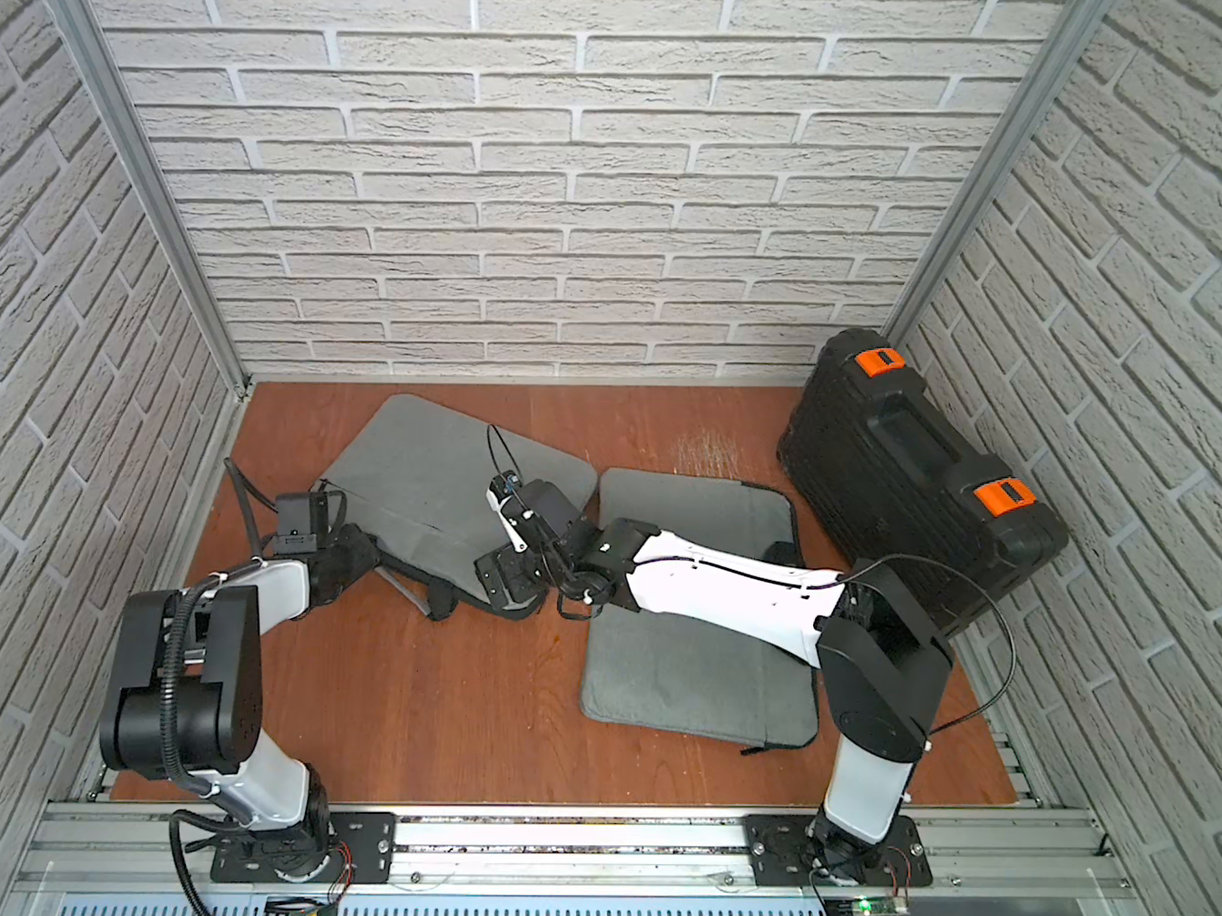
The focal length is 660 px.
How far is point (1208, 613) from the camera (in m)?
0.643
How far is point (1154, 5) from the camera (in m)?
0.708
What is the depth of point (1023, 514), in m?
0.724
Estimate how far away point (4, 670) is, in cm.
70.8
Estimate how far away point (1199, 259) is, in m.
0.652
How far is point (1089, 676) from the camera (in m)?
0.783
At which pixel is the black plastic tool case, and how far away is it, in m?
(872, 458), 0.877 m
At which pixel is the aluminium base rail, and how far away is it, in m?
(446, 850), 0.765 m
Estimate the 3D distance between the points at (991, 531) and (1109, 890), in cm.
43.6
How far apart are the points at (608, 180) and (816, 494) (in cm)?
57.1
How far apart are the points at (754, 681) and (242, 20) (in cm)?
104.3
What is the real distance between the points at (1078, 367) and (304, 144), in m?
1.042
